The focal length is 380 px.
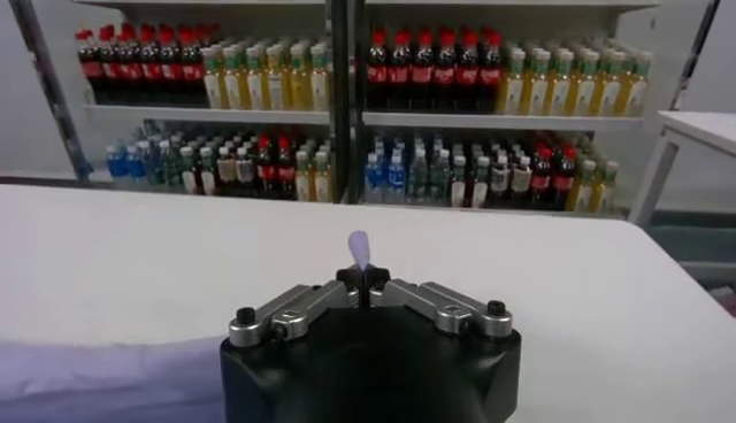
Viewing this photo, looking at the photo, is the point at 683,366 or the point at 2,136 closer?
the point at 683,366

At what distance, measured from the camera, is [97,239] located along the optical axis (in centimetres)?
45.7

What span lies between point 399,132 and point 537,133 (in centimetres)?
52.2

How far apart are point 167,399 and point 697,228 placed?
2626mm

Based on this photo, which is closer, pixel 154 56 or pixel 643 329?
pixel 643 329

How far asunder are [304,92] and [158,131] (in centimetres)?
73.0

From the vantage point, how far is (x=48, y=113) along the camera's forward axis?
79.08 inches

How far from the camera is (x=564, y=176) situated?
1.30 meters

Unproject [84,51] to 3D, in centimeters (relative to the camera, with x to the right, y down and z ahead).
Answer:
(-96.2, -55.1, 126.5)

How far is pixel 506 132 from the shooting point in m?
1.48

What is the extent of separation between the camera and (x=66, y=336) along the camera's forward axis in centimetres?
32.5

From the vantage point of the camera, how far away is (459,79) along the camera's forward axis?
3.952ft

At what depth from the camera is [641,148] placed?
124.3 cm

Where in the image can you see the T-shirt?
(361, 246)

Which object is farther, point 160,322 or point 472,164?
point 472,164

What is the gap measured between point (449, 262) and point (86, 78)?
58.36 inches

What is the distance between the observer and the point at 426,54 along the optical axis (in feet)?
3.90

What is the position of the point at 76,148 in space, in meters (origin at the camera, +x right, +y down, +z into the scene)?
(-1.061, -0.241, 1.356)
